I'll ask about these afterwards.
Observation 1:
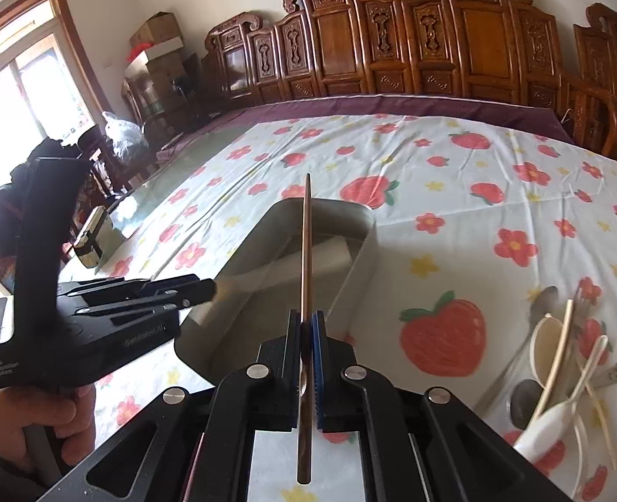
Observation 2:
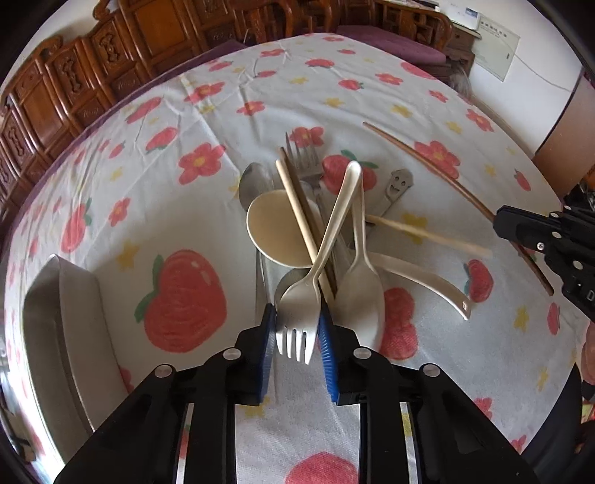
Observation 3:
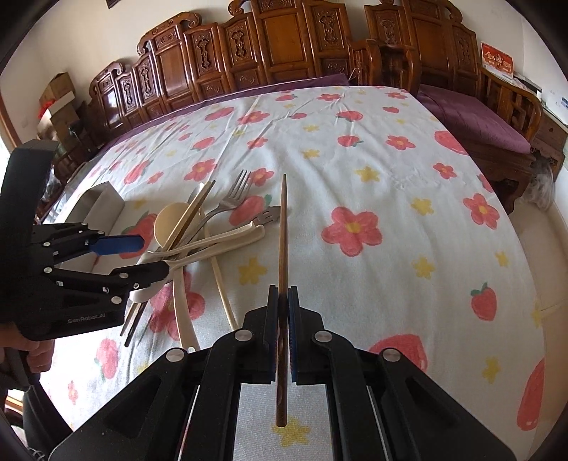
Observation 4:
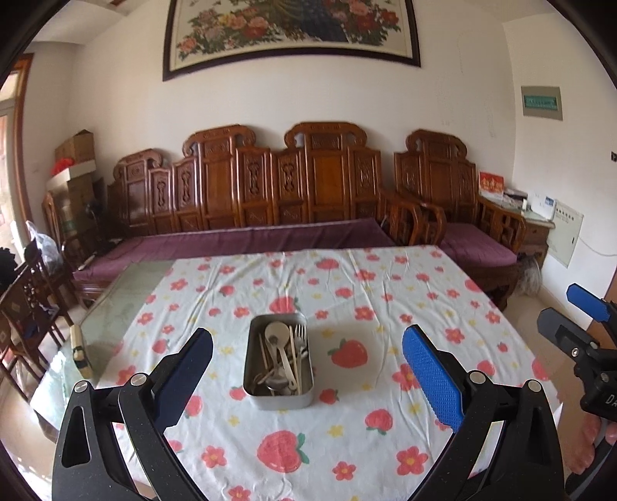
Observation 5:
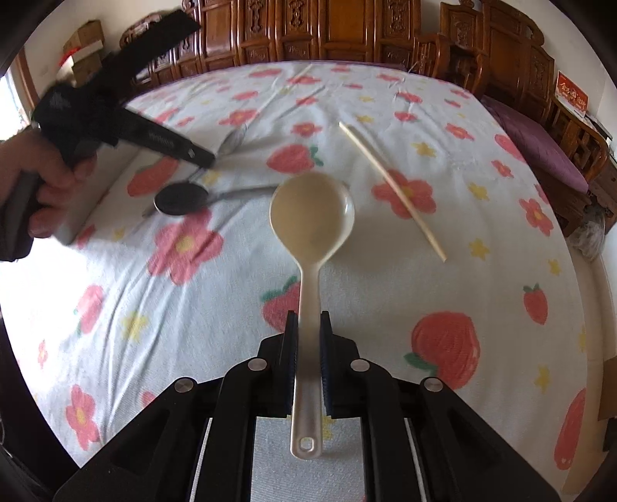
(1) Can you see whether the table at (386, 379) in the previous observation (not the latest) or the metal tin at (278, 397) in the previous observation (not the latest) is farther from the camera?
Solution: It would be the table.
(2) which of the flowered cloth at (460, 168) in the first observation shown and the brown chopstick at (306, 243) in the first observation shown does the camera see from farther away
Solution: The flowered cloth is the farther one.
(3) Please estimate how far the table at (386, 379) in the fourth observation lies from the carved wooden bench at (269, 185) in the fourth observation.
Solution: Roughly 1.286 m in a straight line.
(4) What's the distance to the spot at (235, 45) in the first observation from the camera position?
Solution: 1.254 m.
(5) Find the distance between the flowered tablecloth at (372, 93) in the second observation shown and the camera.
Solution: Depth: 0.234 m.
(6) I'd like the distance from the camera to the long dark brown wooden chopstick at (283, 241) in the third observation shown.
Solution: Roughly 0.159 m.
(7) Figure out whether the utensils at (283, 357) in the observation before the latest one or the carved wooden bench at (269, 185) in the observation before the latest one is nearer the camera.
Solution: Looks like the utensils.
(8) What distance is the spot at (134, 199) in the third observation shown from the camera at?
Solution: Around 0.313 m.
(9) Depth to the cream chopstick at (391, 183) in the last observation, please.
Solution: Around 0.181 m.
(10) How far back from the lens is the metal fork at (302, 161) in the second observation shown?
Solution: 0.190 m, roughly.
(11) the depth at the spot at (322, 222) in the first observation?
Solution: Estimated at 0.305 m.
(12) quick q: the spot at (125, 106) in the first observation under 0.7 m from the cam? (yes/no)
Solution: No.
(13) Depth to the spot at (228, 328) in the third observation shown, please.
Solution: 0.160 m or so.
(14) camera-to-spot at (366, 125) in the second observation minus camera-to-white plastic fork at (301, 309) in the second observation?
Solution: Estimated 0.091 m.
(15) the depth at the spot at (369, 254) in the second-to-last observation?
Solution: Approximately 0.849 m.
